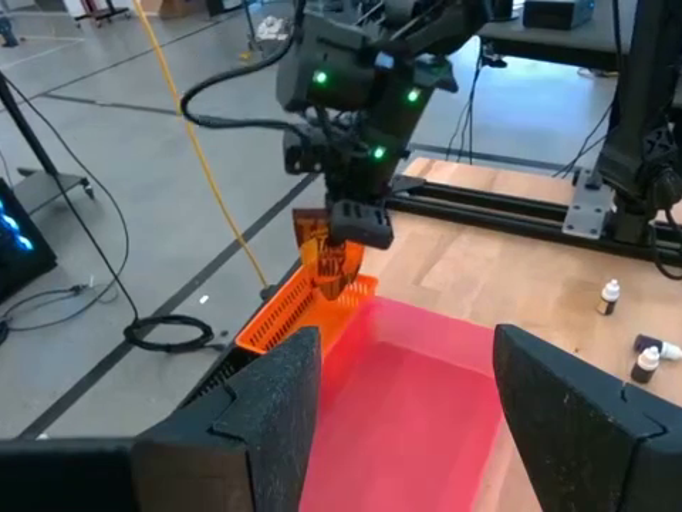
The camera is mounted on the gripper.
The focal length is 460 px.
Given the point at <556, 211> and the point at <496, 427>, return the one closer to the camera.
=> the point at <496, 427>
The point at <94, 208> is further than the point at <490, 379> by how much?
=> 217.0 cm
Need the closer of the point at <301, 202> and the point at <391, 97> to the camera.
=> the point at <391, 97>
